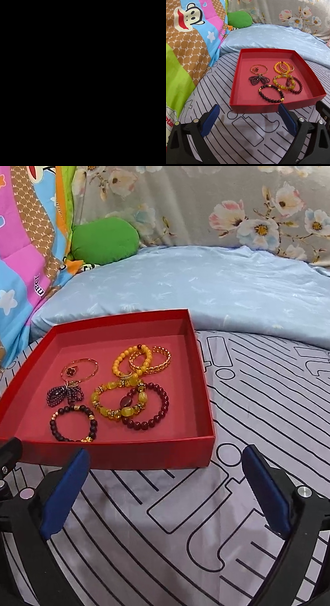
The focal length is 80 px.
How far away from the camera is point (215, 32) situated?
1.078 feet

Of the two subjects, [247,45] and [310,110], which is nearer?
[310,110]

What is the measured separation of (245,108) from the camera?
0.476 feet

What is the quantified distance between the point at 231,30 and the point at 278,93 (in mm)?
789

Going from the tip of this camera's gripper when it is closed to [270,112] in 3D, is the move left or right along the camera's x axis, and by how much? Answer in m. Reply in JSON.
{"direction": "right", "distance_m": 0.052}

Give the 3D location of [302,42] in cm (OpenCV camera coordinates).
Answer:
(40.8, -29.5, 41.8)

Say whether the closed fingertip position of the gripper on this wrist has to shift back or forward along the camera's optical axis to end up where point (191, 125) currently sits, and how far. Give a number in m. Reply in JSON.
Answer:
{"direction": "back", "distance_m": 0.075}

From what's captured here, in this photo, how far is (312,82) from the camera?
0.608ft

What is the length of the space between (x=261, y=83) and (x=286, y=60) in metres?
0.175

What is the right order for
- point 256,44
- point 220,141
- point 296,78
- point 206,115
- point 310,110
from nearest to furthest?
1. point 206,115
2. point 220,141
3. point 310,110
4. point 296,78
5. point 256,44

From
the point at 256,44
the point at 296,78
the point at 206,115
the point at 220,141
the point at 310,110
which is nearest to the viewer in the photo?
the point at 206,115

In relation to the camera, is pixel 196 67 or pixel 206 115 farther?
pixel 196 67

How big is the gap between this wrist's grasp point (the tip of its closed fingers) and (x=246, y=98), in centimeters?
6.8

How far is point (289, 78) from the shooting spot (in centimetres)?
22.7

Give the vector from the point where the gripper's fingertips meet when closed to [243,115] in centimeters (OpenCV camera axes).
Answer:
(-1.2, 4.3, 3.7)

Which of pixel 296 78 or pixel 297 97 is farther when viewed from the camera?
pixel 296 78

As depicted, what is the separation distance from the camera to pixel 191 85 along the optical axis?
219 millimetres

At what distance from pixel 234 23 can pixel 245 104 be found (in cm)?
89.5

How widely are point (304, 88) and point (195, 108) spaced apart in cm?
33.5

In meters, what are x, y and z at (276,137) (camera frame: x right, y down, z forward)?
(0.060, 0.118, 0.126)

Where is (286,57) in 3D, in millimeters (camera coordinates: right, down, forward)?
(174, -113, 309)

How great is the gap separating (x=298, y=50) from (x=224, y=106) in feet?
1.377

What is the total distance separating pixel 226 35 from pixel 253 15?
0.644m

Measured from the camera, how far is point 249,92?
0.210m

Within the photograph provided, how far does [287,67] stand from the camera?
0.831ft

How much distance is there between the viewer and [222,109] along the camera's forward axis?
0.180 m

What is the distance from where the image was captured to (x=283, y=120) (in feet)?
0.293
